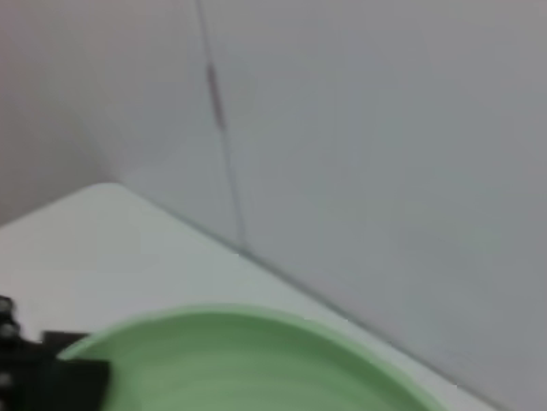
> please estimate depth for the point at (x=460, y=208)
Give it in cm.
Roughly 45.2 centimeters.
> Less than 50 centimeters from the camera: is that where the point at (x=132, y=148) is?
No.
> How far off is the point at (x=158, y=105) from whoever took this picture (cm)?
Roughly 68.2 centimeters.
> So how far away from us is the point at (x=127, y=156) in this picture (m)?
Roughly 0.775 meters.
